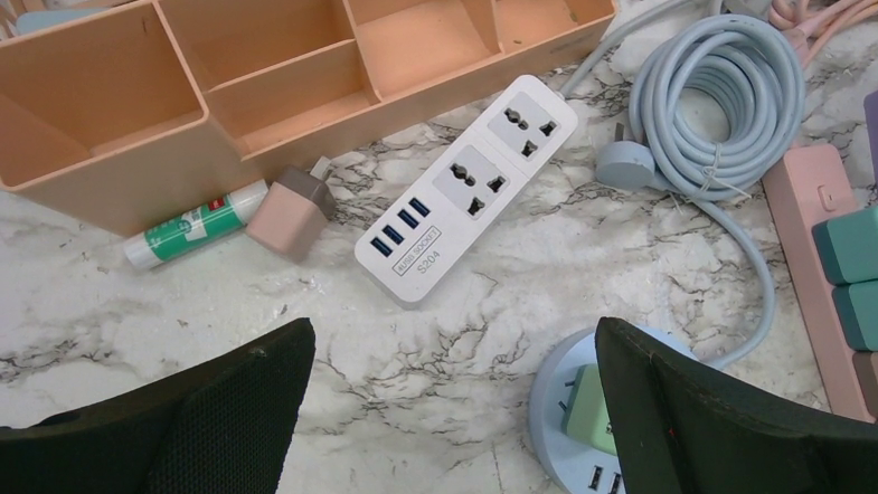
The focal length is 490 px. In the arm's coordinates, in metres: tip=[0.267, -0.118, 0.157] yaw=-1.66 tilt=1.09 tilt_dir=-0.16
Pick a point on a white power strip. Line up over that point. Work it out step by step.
White power strip: pixel (416, 241)
Where the gripper would land: (429, 347)
Error right in the image ≈ -0.010 m
Error up in the image ≈ 0.057 m
Image right, in the arm's axes = (cos(yaw), sin(yaw)) = (cos(-1.66), sin(-1.66)) = (-0.089, -0.996)
Image up, in the arm's axes = (-sin(yaw), cos(yaw)) = (0.996, -0.089)
Move = error right × image right + error up × image up = -0.010 × (-0.089, -0.996) + 0.057 × (0.996, -0.089) = (0.058, 0.005) m
New position = tip + move = (0.267, -0.118) + (0.058, 0.005) = (0.325, -0.113) m
Length of the move = √(0.058² + 0.005²) = 0.058 m
Lined up to begin with (within 0.02 m)? 0.058 ≥ 0.02, so no
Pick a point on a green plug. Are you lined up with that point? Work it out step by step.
Green plug: pixel (870, 247)
Where the gripper would land: (429, 347)
Error right in the image ≈ 0.246 m
Error up in the image ≈ 0.054 m
Image right, in the arm's axes = (cos(yaw), sin(yaw)) = (cos(-1.66), sin(-1.66)) = (-0.089, -0.996)
Image up, in the arm's axes = (-sin(yaw), cos(yaw)) = (0.996, -0.089)
Move = error right × image right + error up × image up = 0.246 × (-0.089, -0.996) + 0.054 × (0.996, -0.089) = (0.032, -0.250) m
New position = tip + move = (0.267, -0.118) + (0.032, -0.250) = (0.299, -0.368) m
Length of the move = √(0.032² + (-0.250)²) = 0.252 m
Lined up (within 0.02 m)? 0.252 ≥ 0.02, so no
